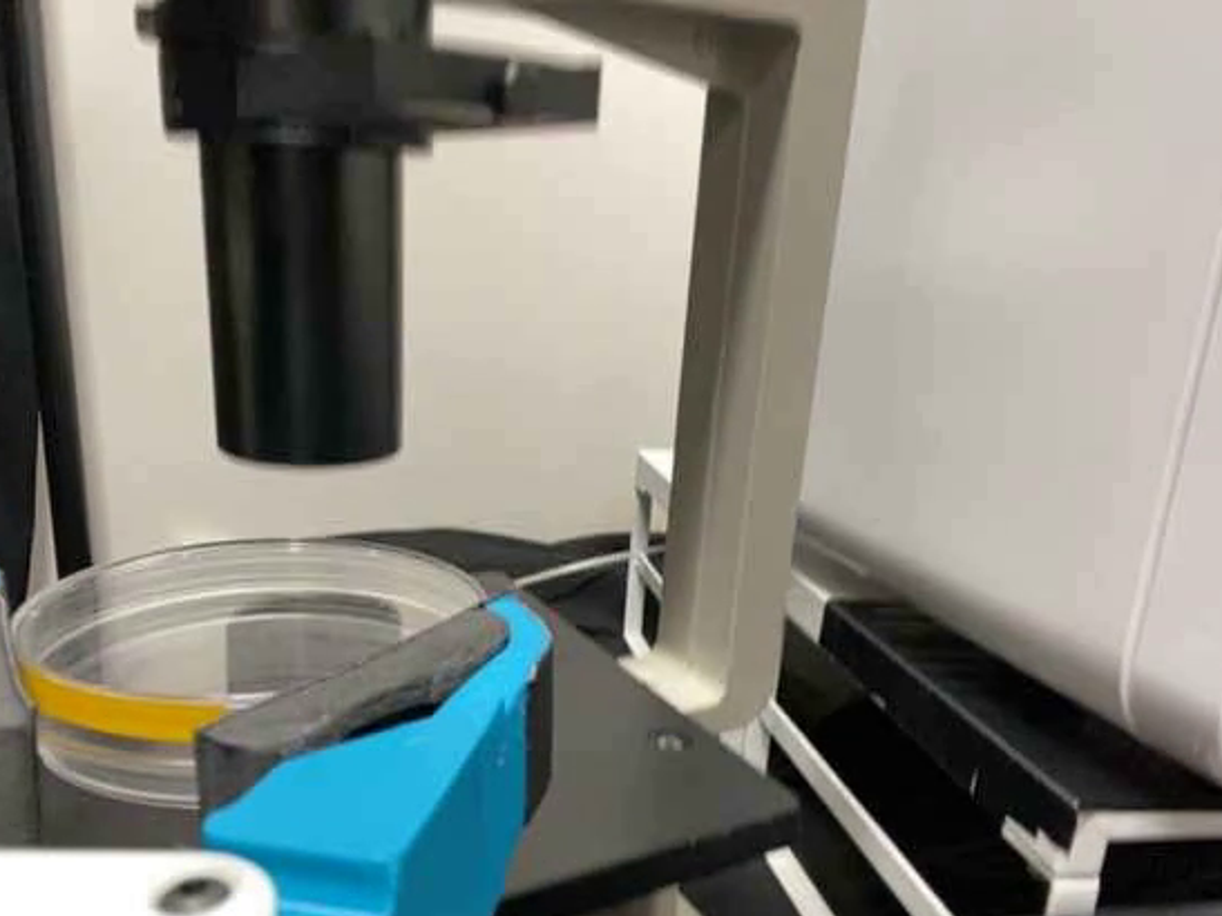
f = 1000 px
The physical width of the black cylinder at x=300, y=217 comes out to 4cm.
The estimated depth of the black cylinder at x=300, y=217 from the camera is 21cm.
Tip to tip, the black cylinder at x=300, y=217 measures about 7cm.
